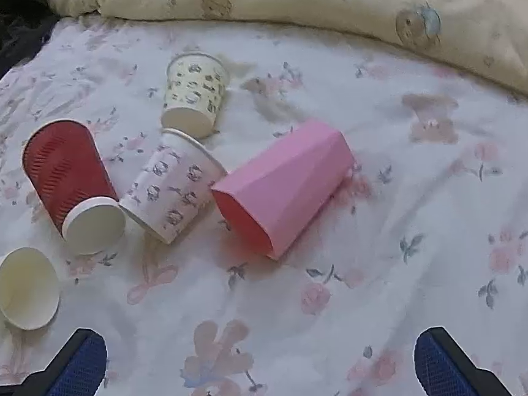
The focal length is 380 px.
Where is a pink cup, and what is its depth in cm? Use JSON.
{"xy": [269, 200], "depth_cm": 24.2}
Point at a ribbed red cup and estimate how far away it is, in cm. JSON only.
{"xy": [62, 163], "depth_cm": 31.3}
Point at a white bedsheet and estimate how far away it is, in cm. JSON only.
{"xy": [487, 216], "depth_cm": 22.8}
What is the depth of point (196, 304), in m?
0.27
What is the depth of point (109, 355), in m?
0.27
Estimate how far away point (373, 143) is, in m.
0.30
